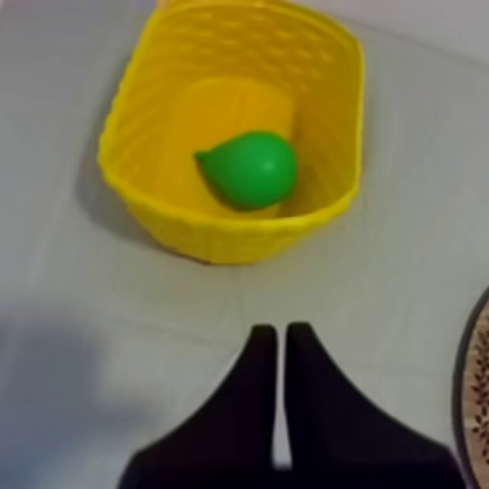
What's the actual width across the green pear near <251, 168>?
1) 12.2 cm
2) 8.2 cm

2

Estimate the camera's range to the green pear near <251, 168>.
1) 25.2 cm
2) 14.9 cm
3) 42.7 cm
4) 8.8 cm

3

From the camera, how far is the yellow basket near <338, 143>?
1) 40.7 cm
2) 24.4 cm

1

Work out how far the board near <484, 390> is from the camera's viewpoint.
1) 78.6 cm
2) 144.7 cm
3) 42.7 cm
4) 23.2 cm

3

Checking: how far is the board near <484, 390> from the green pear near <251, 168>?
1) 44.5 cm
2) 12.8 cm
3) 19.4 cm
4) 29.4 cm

4

